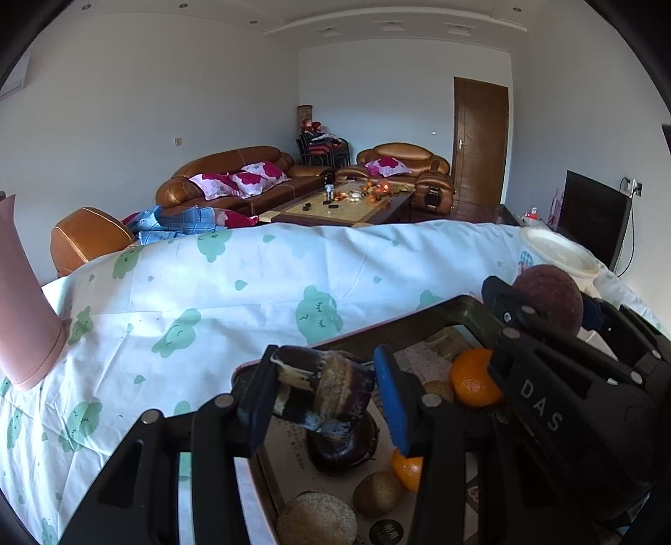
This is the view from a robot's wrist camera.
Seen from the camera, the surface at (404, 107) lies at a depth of 317 cm.
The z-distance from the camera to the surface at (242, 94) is 260 cm.
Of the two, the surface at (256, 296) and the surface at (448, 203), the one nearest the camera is the surface at (256, 296).
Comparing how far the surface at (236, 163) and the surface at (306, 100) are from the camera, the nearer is the surface at (236, 163).
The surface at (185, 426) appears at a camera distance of 7 cm.
